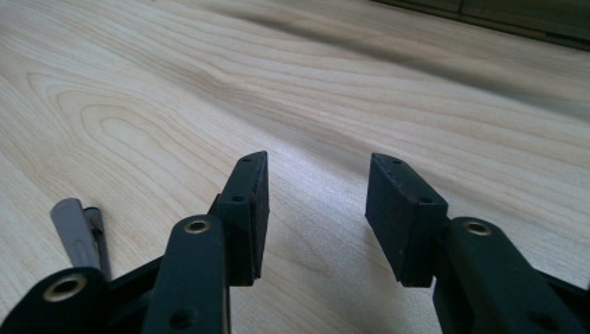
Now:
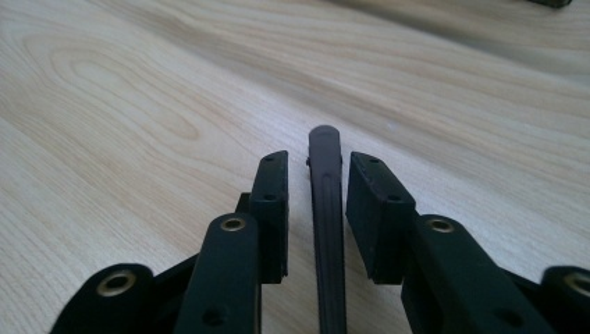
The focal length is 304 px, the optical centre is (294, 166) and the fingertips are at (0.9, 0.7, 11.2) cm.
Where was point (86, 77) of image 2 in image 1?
[115, 135]
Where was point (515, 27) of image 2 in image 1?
[581, 81]
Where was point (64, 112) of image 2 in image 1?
[90, 174]
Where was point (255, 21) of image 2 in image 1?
[289, 76]
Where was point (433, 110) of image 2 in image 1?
[497, 180]
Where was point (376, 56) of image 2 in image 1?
[423, 115]
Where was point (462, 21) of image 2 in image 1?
[517, 75]
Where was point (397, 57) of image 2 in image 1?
[447, 117]
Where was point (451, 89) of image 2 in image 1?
[515, 155]
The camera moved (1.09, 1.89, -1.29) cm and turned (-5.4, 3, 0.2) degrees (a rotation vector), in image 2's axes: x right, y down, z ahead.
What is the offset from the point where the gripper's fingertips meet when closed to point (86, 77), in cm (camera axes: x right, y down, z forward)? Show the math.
Same point in image 1: (115, 135)
Lens distortion: small
Without the rotation = (115, 135) rotated by (5.4, -3, -0.2) degrees = (90, 105)
Parallax in y = 105 - 77 = 28 px
Pixels from centre = 105 - 166 = -61 px
Depth = (focal length · move down - pixels from centre · move ahead) / parallax = (304 · 1.89 - (-61) · (-1.29)) / 28 = (574.56 - 78.69) / 28 = 495.87 / 28 = 17.7 cm
Right of the camera = (x - centre x) · depth / focal length = (86 - 294) · 17.7 / 304 = -12.1 cm
Down from the camera = (y - centre y) · depth / focal length = (77 - 166) · 17.7 / 304 = -5.2 cm
Offset = (right, down, depth) - fingertips = (-12.1, -5.2, 17.7) - (0.9, 0.7, 11.2) = (-13.0, -5.9, 6.5) cm
Between the fingers? no
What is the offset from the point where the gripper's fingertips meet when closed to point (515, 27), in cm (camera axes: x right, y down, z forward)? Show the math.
Same point in image 1: (581, 81)
Lens distortion: small
Without the rotation = (581, 81) rotated by (5.4, -3, -0.2) degrees = (560, 53)
Parallax in x = 560 - 515 = 45 px
Pixels from centre = 560 - 294 = 266 px
Depth = (focal length · move right - pixels from centre · move ahead) / parallax = (304 · 1.09 - 266 · (-1.29)) / 45 = (331.36 - (-343.14)) / 45 = 674.5 / 45 = 15.0 cm
Right of the camera ≈ 11.0 cm
Down from the camera ≈ -7.0 cm
Offset = (right, down, depth) - fingertips = (11.0, -7.0, 15.0) - (0.9, 0.7, 11.2) = (10.1, -7.7, 3.8) cm
Between the fingers? no
